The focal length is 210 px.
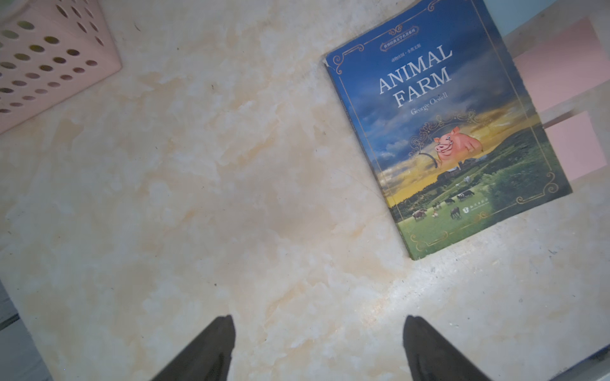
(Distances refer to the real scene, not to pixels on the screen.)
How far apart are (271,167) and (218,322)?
0.150m

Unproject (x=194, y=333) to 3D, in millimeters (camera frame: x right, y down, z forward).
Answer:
(-119, 132, 220)

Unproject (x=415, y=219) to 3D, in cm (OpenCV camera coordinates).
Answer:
(10.0, 2.0, 20.1)

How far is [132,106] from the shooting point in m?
0.227

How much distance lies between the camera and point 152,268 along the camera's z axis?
0.224 meters

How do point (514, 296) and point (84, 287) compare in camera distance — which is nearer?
point (514, 296)

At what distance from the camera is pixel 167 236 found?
0.732 feet

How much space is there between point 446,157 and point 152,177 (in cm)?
29.5

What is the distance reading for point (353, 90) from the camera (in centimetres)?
20.5

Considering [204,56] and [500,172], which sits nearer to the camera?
[500,172]

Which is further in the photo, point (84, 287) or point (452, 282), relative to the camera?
point (84, 287)

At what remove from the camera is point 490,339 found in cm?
20.2

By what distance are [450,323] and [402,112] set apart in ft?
0.637

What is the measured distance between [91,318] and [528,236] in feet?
1.474

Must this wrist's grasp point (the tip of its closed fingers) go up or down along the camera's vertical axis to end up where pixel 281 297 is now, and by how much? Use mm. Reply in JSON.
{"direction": "down", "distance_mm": 44}

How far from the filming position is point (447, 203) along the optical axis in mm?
200

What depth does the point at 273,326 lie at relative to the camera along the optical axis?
0.215m

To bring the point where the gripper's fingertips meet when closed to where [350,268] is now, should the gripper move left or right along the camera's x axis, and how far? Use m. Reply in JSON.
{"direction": "right", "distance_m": 0.040}

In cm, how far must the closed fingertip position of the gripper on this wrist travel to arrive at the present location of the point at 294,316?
13.4

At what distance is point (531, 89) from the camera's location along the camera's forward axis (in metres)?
0.202

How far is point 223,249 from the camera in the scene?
219 millimetres

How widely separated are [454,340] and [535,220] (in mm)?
131

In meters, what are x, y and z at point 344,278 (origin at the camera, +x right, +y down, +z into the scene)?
(0.035, 0.076, 0.211)

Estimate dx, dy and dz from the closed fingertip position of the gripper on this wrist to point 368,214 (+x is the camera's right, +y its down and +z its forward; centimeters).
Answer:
(5.8, -3.4, 11.5)

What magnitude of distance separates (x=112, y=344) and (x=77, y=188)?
0.528ft
